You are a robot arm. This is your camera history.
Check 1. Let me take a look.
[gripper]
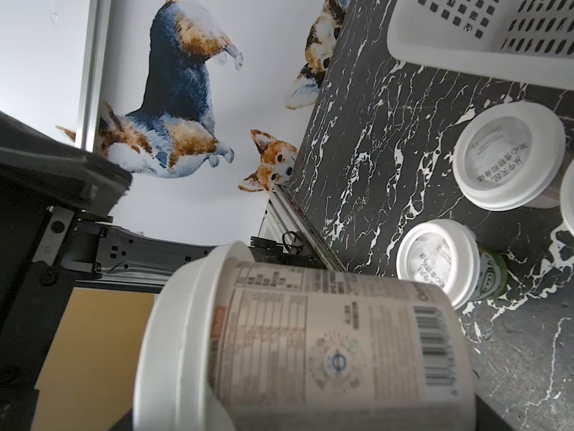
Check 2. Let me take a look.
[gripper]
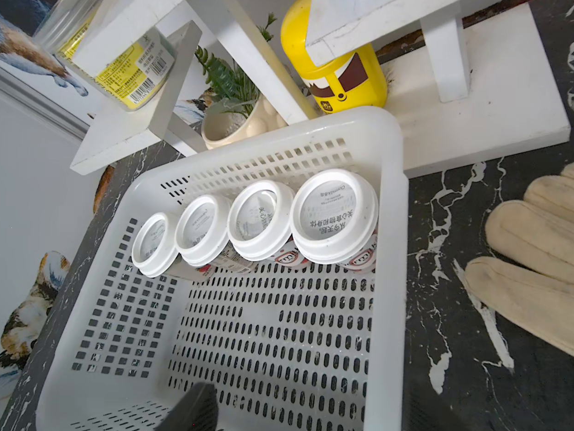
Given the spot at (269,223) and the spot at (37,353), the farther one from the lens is the spot at (37,353).
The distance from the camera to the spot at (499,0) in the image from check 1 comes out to 28.8 cm.
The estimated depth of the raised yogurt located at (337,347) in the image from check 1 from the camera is 7.2 cm.
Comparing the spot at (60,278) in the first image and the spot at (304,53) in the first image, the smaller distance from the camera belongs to the spot at (60,278) in the first image.
